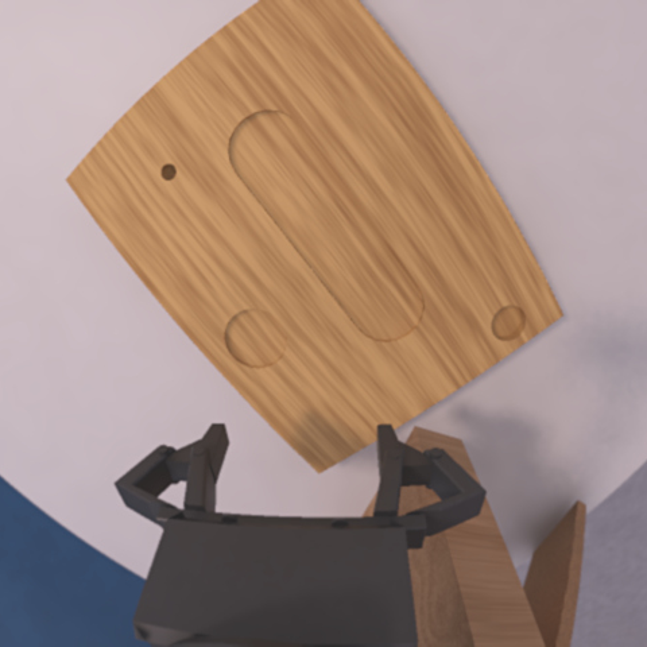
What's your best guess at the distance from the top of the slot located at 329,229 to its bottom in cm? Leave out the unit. 0.3
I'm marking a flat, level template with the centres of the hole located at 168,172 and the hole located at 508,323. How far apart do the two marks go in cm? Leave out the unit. 18.3
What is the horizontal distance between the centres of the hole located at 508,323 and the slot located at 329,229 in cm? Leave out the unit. 10.2
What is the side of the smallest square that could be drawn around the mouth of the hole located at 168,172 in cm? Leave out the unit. 0.8
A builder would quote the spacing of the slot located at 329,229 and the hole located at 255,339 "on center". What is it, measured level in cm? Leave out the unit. 6.5
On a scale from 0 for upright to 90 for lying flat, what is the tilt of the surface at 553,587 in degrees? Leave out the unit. 35
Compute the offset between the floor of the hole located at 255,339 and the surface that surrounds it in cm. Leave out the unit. 0.3
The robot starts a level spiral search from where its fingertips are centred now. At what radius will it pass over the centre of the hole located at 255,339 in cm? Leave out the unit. 3.4
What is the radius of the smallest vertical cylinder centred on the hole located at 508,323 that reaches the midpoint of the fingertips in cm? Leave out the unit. 10.7
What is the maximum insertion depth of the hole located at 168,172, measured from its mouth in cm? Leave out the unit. 0.7
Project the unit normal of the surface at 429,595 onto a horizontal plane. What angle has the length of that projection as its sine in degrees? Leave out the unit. 90
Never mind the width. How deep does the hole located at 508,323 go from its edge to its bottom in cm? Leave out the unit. 0.7
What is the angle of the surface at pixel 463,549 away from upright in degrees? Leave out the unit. 0
